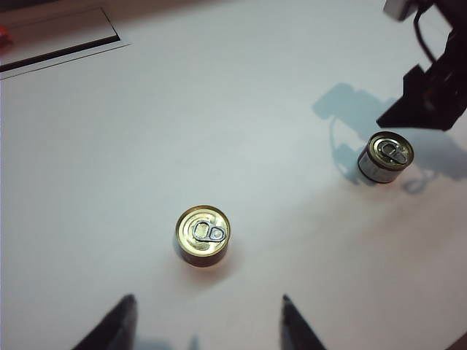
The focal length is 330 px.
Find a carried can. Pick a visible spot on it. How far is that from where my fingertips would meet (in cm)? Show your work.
Where the fingertips would meet: pixel (207, 308), depth ≈ 9.5 cm
Carried can: pixel (387, 154), depth ≈ 39.4 cm
Ahead = object depth - fingertip depth = 39.4 - 9.5 = 29.9 cm
Right of the fingertips ≈ 18.4 cm
Down from the fingertips ≈ -6.3 cm
Total distance = √(ahead² + right² + down²) = √(29.9² + 18.4² + (-6.3)²) = 35.7 cm
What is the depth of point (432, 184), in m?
0.422
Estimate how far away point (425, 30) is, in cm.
59.6
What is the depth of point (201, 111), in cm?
45.5
